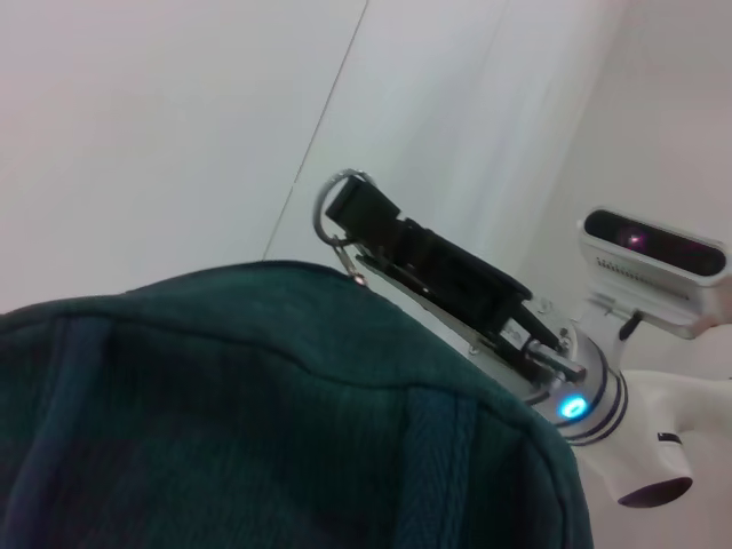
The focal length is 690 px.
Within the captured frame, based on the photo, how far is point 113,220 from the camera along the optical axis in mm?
552

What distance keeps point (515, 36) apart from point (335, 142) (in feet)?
1.690

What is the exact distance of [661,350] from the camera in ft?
5.339

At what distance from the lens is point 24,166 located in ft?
1.546

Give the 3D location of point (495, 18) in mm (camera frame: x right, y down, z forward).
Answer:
(206, -388, 1051)

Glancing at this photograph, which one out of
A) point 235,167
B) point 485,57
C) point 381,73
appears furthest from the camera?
point 485,57

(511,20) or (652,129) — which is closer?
(511,20)

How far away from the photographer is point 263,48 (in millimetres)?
629

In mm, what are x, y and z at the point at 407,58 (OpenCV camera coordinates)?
(61, -269, 861)

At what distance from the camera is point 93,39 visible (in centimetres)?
48.1

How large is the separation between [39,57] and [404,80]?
505 mm

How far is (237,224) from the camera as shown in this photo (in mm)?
686

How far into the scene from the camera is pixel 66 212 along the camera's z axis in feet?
1.680

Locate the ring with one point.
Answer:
(318,211)

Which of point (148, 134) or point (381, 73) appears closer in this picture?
point (148, 134)

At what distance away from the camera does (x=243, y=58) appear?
611 mm

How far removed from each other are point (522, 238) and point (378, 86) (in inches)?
35.12

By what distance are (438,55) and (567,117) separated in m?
0.770
